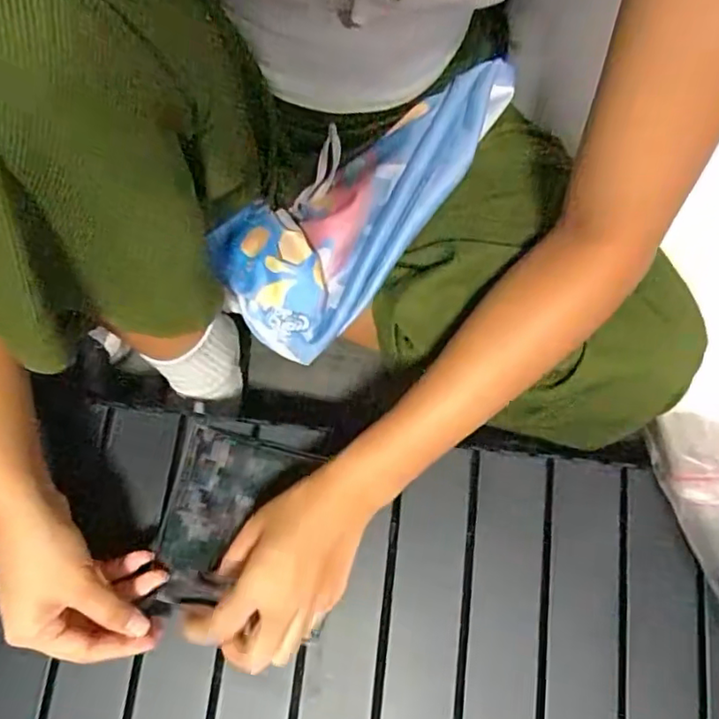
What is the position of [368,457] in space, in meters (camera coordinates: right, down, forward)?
(0.006, 0.063, 0.367)

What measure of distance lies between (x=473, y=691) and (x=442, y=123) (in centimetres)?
42.8

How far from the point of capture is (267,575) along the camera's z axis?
0.347m

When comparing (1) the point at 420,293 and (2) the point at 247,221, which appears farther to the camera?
(2) the point at 247,221

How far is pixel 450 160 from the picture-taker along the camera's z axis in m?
0.436

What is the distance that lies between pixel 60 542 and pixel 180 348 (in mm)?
156

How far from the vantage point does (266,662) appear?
33.6 cm

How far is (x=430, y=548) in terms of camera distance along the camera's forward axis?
440 mm

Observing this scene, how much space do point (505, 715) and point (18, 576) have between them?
0.338m

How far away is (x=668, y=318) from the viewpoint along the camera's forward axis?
0.379 m

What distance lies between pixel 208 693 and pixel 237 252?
34.2 centimetres

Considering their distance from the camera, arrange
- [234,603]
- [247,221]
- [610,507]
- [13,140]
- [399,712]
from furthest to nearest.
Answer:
1. [247,221]
2. [610,507]
3. [399,712]
4. [234,603]
5. [13,140]

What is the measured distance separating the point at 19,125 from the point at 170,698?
14.96 inches

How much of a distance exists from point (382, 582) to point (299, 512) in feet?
0.382

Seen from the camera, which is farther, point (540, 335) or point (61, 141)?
point (540, 335)

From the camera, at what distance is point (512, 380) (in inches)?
14.08

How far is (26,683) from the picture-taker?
40.6cm

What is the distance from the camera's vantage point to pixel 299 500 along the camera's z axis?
36.6 centimetres

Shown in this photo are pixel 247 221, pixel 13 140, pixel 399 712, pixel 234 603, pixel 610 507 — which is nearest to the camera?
pixel 13 140

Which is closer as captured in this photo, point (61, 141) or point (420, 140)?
point (61, 141)

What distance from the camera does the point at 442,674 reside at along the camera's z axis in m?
0.418

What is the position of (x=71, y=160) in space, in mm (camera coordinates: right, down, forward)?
(-130, -89, 261)

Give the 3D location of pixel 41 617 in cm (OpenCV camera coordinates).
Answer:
(-18.8, 15.3, 33.8)
